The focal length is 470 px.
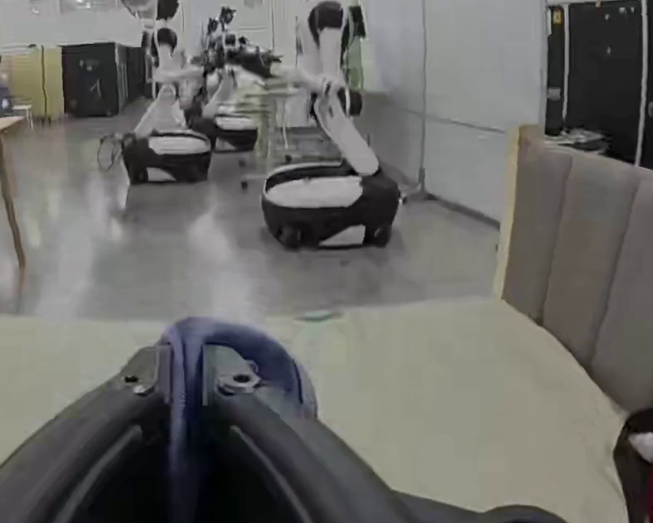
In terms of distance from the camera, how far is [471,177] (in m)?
2.823

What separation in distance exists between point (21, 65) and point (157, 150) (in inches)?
188.50

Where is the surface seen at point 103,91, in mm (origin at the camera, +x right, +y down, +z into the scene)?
(-3640, -2779, 6789)

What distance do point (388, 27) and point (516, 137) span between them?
2641 mm

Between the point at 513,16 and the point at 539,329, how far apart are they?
198.6cm

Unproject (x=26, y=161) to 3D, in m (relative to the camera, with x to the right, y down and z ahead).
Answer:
(-3.150, -0.980, 4.185)

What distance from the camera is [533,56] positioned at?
7.151 ft

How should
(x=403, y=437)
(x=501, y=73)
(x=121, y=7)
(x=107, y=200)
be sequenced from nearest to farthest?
(x=403, y=437), (x=501, y=73), (x=107, y=200), (x=121, y=7)

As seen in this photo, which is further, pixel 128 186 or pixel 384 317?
pixel 128 186

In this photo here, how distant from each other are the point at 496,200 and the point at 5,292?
2.615m

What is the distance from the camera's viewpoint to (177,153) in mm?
3343

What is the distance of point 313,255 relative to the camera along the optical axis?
238.2 centimetres

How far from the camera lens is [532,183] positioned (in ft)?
2.969

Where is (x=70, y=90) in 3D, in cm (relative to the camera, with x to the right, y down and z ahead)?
(-420.9, -277.6, 659.2)

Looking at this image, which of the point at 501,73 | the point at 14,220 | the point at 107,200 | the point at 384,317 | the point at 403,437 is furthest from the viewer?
the point at 107,200

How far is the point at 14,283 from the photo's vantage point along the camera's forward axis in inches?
72.73

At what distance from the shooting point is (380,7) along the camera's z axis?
125.64 inches

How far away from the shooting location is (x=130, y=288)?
1.945m

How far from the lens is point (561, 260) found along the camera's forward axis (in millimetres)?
841

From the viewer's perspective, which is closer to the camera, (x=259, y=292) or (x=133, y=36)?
(x=259, y=292)

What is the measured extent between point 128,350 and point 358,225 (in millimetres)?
1684

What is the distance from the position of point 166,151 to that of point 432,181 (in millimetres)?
1949

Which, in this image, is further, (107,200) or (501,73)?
(107,200)
